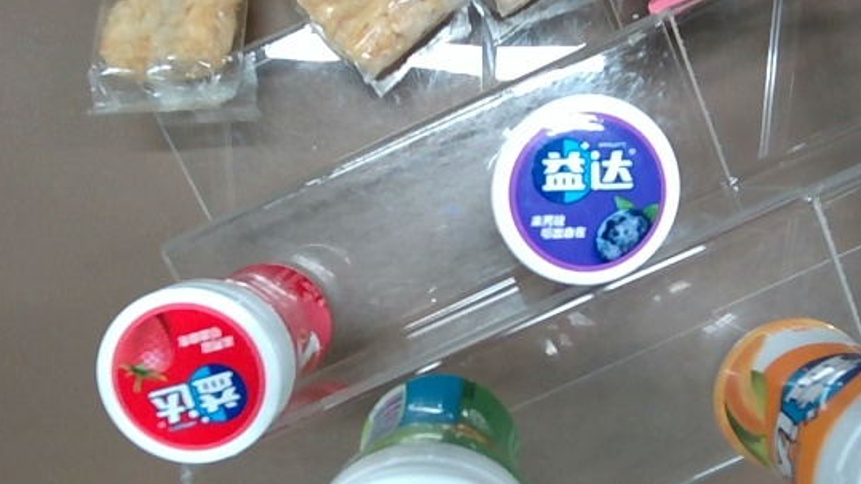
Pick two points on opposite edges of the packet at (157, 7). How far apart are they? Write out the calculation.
Real size ≈ 6.9 cm
Opposite edges: (101, 1), (244, 18)
Size in pixels = √((244 − 101)² + (18 − 1)²) = 144 px
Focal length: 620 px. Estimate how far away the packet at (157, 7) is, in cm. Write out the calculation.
Distance from the camera = focal length × real size / size in pixels = 620 × 6.9 / 144 = 29.7 cm
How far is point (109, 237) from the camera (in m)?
0.344
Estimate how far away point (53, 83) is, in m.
0.333
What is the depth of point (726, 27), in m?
0.334
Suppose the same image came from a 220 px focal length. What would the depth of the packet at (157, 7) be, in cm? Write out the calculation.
Distance from the camera = focal length × real size / size in pixels = 220 × 6.9 / 144 = 10.5 cm
